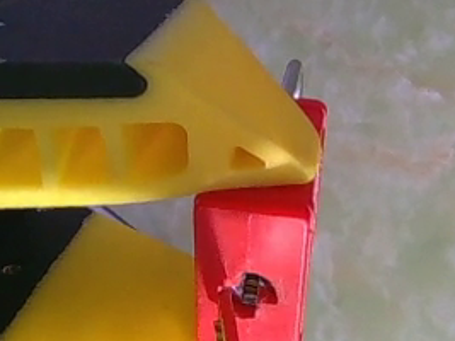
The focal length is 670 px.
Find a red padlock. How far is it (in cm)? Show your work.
Position in the image: (254, 231)
Edges: (196, 269), (309, 269)
Span in the image = 309 - 196 = 113 px
True span ≈ 2.0 cm
Depth = focal length * true span / span in the image = 670 * 2.0 / 113 = 11.9 cm
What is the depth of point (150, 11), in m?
0.117
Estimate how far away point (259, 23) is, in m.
0.520
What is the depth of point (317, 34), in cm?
46.6
